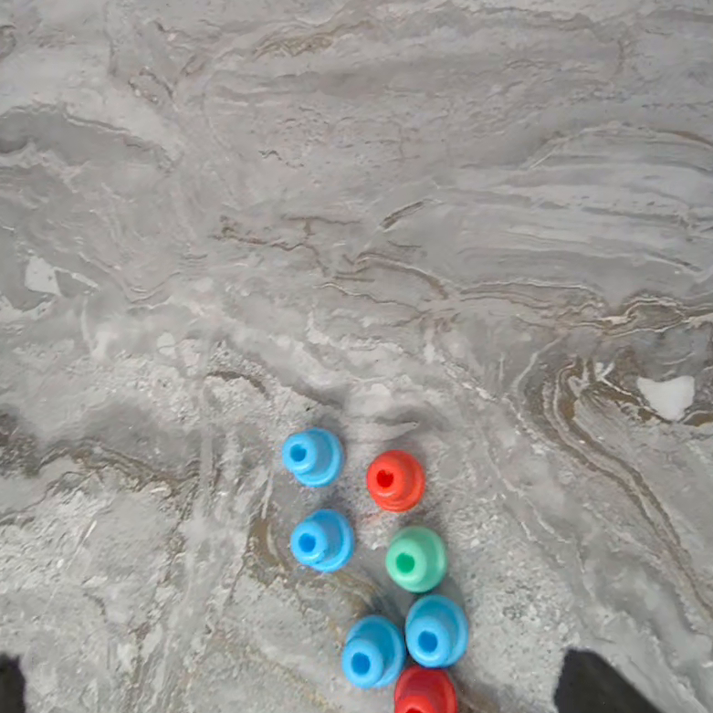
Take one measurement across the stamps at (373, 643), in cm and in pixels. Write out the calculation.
True size ≈ 2.8 cm
Opposite edges: (373, 616), (373, 687)
Apparent size = 687 - 616 = 71 px
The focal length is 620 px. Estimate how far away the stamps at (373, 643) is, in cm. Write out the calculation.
Distance = focal length * true size / apparent size = 620 * 2.8 / 71 = 24.5 cm
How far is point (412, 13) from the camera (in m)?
0.356
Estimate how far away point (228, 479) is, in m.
0.321
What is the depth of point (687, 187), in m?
0.282
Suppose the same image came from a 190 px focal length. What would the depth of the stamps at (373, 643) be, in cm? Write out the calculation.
Distance = focal length * true size / apparent size = 190 * 2.8 / 71 = 7.5 cm
